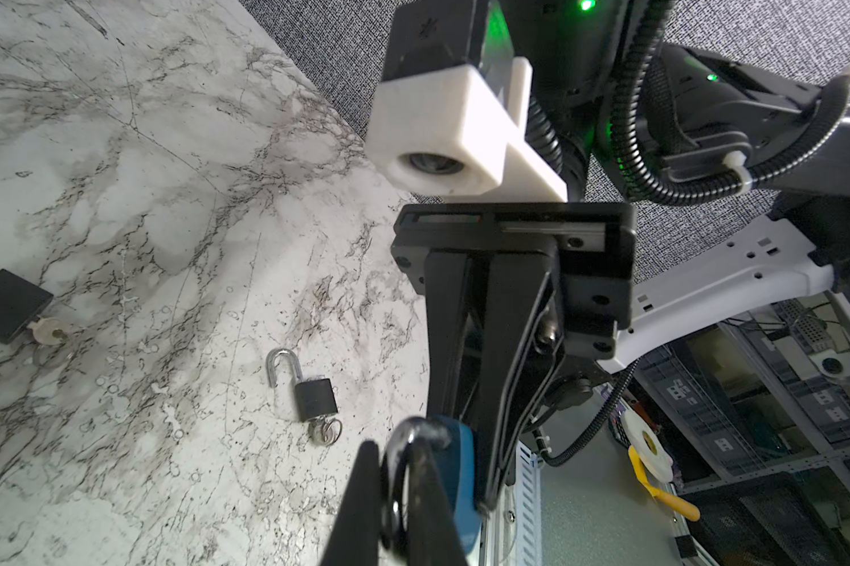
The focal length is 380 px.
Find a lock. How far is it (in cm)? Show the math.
Pixel: (314, 393)
Endpoints: (274, 349), (340, 434)
Size in pixels = √((340 − 274)² + (434 − 349)²) = 108 px
Actual size ≈ 8.7 cm
Distance = focal length × actual size ÷ size in pixels = 380 × 8.7 ÷ 108 = 30.6 cm
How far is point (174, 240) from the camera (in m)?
0.313
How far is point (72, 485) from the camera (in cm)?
19.9
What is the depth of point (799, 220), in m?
0.327
